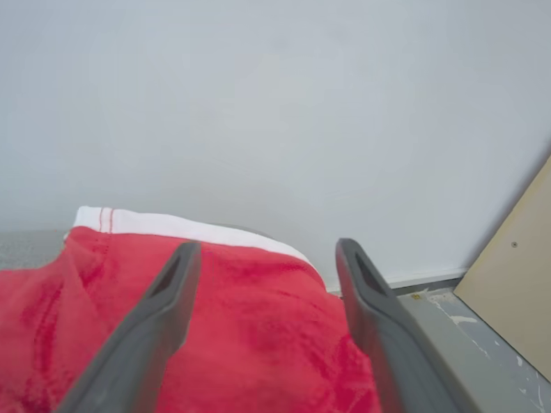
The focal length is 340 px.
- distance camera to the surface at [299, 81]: 37.9 centimeters.
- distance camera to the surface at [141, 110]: 33.8 centimeters.
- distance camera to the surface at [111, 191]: 37.8 centimeters.
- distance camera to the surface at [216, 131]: 38.0 centimeters.
